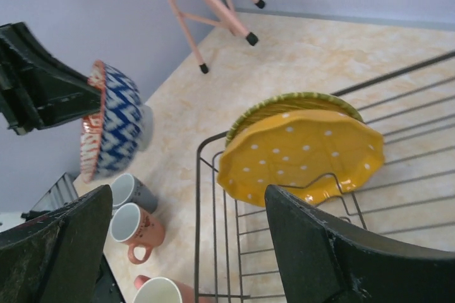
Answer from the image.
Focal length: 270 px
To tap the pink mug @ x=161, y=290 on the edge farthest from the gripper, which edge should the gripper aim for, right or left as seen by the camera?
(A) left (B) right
(A)
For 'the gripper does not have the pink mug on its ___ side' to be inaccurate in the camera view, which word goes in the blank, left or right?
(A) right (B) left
(B)
